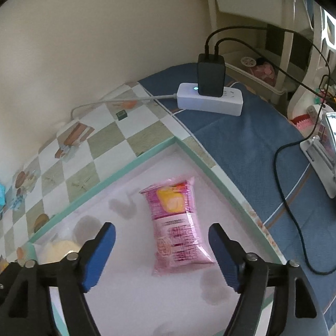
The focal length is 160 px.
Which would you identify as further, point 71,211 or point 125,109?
point 125,109

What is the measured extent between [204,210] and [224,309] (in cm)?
12.7

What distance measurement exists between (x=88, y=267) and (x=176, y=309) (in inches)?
5.49

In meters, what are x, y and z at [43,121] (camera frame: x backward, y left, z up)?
(-0.275, 0.286, 0.118)

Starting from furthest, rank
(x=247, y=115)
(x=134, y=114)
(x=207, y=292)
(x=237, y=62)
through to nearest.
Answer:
(x=237, y=62)
(x=134, y=114)
(x=247, y=115)
(x=207, y=292)

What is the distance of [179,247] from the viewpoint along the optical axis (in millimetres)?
133

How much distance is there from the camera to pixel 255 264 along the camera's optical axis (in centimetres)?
5.9

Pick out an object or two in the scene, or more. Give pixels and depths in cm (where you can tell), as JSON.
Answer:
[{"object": "pink packet", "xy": [175, 222], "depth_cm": 14.3}, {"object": "mint-rimmed white tray", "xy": [116, 171]}]

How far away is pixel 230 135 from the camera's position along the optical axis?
0.761ft

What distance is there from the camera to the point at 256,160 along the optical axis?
0.205m

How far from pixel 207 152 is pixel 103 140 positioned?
17.9 cm

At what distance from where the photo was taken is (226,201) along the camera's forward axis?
17.4 cm

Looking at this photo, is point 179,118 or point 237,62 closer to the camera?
point 179,118

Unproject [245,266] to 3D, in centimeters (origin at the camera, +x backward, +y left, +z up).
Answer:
(-6.2, -4.0, -4.8)

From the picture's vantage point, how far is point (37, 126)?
27.1cm

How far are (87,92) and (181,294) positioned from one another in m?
0.412

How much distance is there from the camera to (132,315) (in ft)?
0.411

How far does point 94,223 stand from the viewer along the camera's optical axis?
0.191m
